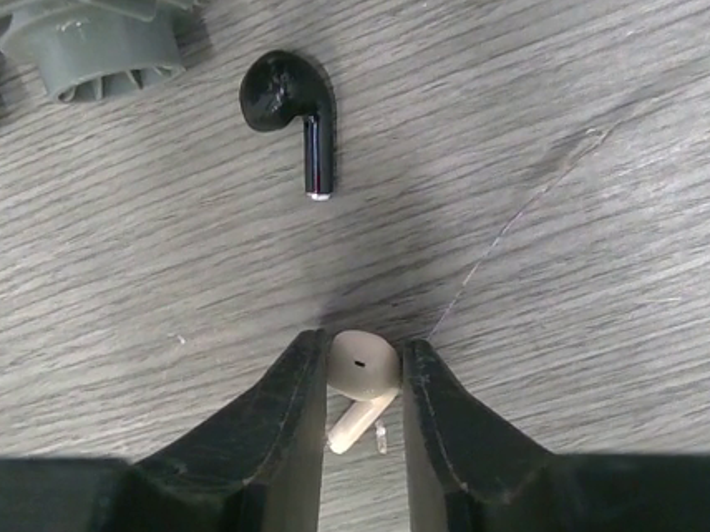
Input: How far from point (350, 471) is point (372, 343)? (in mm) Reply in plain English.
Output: Point (350, 471) lies at a distance from point (372, 343) of about 37 millimeters.
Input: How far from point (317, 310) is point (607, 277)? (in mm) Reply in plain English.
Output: Point (317, 310) lies at a distance from point (607, 277) of about 66 millimeters.
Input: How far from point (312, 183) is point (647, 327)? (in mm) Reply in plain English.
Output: Point (312, 183) lies at a distance from point (647, 327) of about 81 millimeters.
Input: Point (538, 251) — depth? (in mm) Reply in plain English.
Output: From the viewpoint of this photo, point (538, 251) is 142 millimeters away.
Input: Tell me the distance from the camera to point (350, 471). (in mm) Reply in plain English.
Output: The distance from the camera to point (350, 471) is 161 millimeters.
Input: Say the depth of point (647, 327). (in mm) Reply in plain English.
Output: The image puts point (647, 327) at a depth of 141 millimeters.
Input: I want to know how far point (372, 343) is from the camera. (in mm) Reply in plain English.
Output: The range from the camera to point (372, 343) is 146 millimeters.
